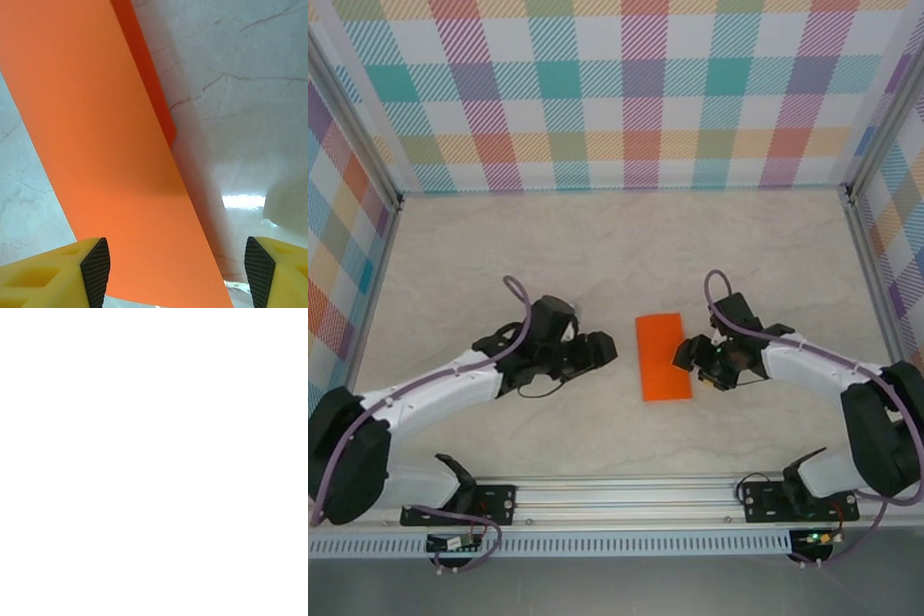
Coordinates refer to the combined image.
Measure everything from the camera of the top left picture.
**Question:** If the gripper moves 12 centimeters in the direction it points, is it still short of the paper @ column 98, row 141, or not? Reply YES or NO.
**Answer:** NO

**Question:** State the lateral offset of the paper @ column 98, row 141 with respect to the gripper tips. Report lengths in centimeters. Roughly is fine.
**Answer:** 4 centimeters to the left

